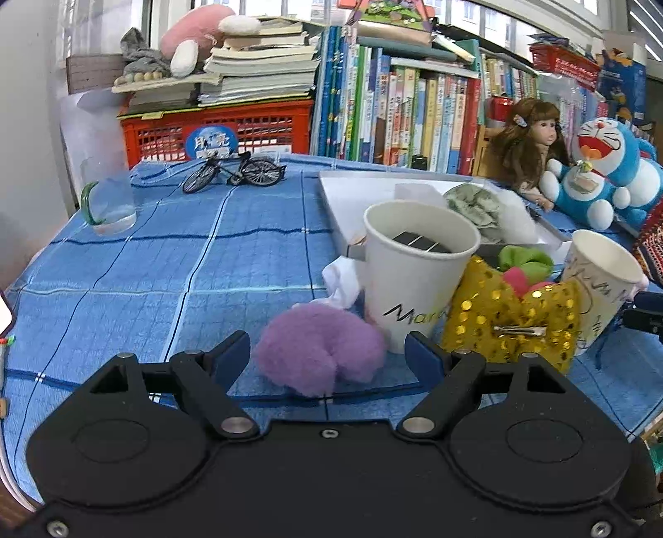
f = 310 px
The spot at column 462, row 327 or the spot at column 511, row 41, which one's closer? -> The spot at column 462, row 327
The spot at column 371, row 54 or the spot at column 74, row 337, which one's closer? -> The spot at column 74, row 337
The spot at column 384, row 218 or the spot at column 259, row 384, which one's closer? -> The spot at column 259, row 384
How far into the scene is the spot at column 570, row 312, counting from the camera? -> ~16.8 cm
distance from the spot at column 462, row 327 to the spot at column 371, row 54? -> ~55.4 cm
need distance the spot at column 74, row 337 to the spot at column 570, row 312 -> ~38.0 cm
